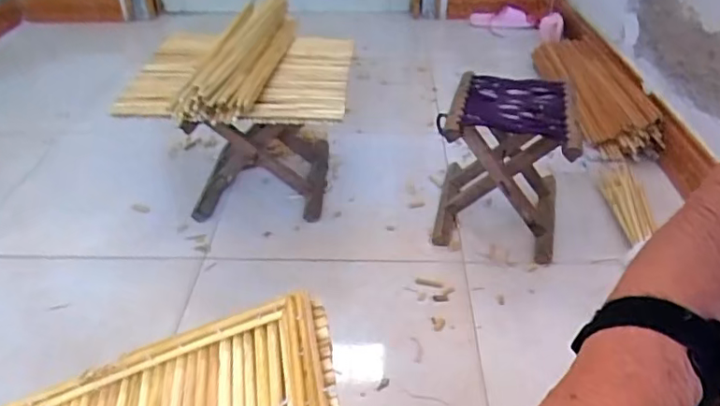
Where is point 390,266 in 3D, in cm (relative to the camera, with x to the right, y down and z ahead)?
(5.4, 11.3, 101.3)

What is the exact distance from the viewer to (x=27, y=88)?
1.741 meters

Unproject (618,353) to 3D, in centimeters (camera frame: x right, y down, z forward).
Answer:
(12.0, 7.0, 26.3)

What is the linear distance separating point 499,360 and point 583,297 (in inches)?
7.98

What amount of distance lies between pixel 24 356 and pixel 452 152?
86.1 centimetres

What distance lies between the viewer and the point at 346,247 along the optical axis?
105.2cm

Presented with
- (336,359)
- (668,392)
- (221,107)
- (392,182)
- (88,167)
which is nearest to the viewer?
(668,392)

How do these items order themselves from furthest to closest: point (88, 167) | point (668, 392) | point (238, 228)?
point (88, 167)
point (238, 228)
point (668, 392)

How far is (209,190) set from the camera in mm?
1123

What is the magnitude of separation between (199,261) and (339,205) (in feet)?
0.964

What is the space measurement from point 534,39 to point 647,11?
1.421ft

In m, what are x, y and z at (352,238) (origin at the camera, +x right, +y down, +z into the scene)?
(-0.015, 0.067, 1.077)

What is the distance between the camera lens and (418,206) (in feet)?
3.756

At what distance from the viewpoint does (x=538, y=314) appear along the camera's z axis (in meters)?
0.926

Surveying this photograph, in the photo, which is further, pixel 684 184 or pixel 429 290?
pixel 684 184

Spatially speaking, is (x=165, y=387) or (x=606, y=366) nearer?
(x=606, y=366)

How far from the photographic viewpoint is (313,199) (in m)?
1.143

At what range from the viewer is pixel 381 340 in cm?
89.2

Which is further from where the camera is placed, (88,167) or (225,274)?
(88,167)

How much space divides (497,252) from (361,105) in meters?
0.581

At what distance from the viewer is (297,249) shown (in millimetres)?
1045

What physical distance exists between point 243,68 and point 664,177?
0.868 meters

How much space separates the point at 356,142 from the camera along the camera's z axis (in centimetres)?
130.0
